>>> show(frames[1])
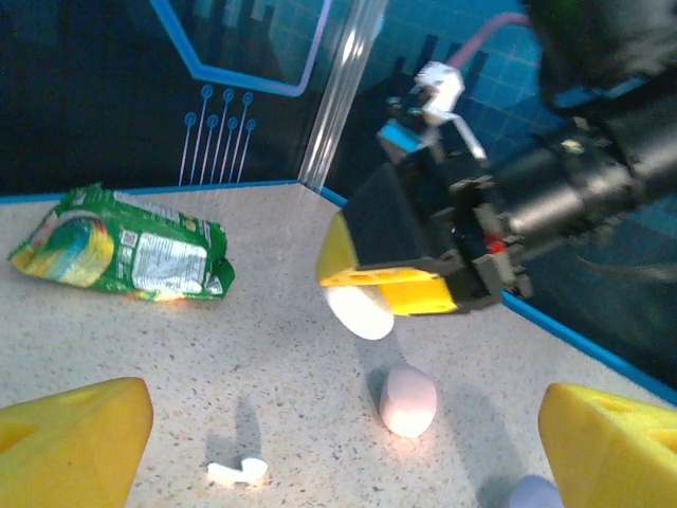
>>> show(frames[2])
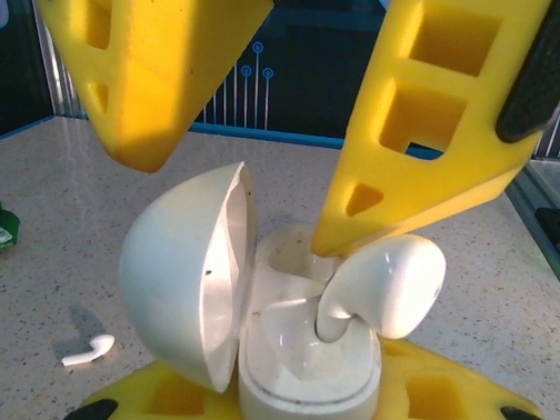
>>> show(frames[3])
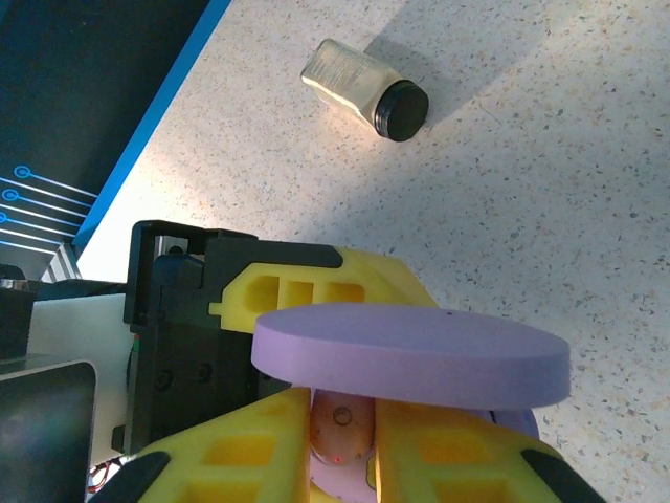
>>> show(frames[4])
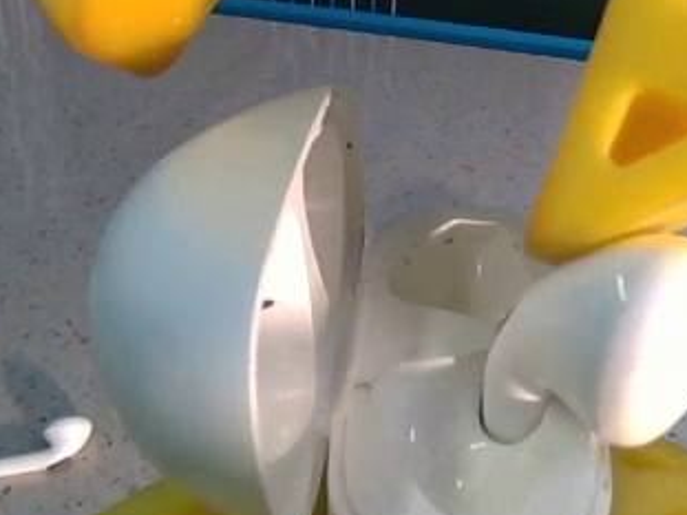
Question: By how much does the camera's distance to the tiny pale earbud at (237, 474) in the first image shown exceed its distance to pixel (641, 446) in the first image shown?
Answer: 16.7 centimeters

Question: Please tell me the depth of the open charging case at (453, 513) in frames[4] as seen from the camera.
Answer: 5.9 centimeters

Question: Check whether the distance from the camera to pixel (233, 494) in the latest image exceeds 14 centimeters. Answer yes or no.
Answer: no

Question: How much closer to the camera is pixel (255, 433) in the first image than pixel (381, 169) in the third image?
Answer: 6.2 centimeters

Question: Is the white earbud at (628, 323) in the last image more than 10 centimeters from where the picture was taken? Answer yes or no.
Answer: no

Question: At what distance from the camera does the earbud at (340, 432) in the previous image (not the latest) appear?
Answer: 8.6 centimeters

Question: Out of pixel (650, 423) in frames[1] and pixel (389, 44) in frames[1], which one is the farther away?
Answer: pixel (389, 44) in frames[1]

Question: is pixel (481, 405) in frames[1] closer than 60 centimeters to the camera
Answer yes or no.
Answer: yes

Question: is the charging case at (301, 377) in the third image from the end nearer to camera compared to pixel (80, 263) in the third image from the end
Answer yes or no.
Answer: yes

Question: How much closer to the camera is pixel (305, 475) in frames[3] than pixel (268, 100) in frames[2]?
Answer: 65.3 centimeters

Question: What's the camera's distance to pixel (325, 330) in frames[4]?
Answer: 6.6 centimeters

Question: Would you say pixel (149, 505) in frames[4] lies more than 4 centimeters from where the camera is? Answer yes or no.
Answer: yes

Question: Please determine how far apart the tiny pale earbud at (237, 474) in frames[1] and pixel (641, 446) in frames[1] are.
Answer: 21.8 centimeters

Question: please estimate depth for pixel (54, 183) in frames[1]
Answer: 45.4 centimeters

